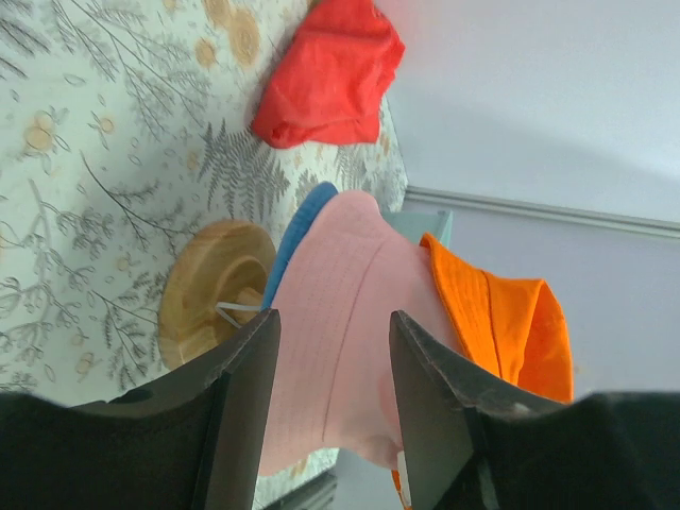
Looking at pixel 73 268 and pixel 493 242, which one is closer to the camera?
pixel 73 268

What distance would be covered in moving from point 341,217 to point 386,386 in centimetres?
11.4

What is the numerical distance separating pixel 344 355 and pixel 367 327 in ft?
0.071

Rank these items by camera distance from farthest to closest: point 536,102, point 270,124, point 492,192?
point 492,192 > point 536,102 > point 270,124

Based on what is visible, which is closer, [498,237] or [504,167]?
[504,167]

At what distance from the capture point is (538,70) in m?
0.598

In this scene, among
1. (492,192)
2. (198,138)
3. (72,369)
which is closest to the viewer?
(72,369)

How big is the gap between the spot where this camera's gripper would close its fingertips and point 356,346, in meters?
0.108

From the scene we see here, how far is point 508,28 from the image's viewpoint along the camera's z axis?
1.779 feet

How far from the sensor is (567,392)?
0.269 meters

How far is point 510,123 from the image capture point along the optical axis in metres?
0.736

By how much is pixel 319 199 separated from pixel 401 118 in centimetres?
59.9

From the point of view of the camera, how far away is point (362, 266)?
265mm

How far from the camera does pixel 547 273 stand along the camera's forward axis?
97.3 centimetres

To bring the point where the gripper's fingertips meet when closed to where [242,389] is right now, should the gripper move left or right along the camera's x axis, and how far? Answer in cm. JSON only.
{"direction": "left", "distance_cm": 1.9}

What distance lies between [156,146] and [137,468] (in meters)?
0.276

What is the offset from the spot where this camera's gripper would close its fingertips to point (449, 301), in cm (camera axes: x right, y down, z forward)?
(6.8, 0.6, 9.8)

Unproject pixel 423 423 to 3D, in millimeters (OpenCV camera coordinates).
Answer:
(18, 36, 91)

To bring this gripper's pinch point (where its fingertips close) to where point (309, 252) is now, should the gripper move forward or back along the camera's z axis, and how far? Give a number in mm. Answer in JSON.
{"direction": "forward", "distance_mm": 108}

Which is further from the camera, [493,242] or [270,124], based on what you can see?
[493,242]

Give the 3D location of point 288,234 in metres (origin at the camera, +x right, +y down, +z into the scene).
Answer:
(-0.034, -0.017, 0.260)

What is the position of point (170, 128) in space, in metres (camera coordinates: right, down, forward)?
(-0.124, -0.095, 0.294)

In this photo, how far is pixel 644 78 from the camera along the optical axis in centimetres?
55.7

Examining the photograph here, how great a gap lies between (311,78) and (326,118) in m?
0.057

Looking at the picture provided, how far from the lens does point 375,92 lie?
59.8 cm

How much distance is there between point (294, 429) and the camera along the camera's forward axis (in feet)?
0.831

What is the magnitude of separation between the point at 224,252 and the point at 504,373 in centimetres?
23.0
